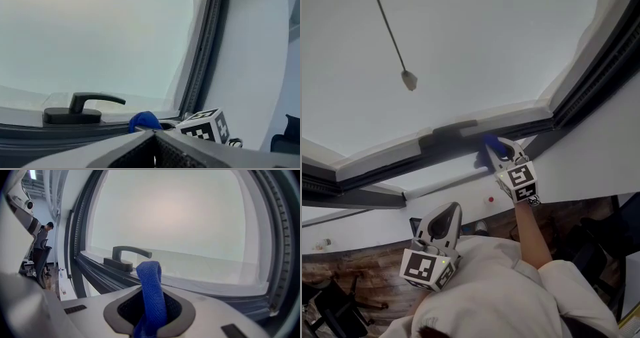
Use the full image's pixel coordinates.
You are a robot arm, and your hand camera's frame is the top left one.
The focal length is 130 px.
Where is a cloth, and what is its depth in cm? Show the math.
Position in the image: (142, 121)
Edges: (128, 123), (158, 120)
Apparent span = √((158 - 128)² + (123 - 120)²) = 30 px
True span ≈ 6.9 cm
Distance = focal length · true span / apparent span = 130 · 6.9 / 30 = 29.9 cm
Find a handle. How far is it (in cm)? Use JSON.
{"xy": [79, 106], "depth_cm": 23.1}
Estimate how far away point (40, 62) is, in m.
0.19
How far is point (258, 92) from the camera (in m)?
0.37
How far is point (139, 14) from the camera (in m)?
0.32
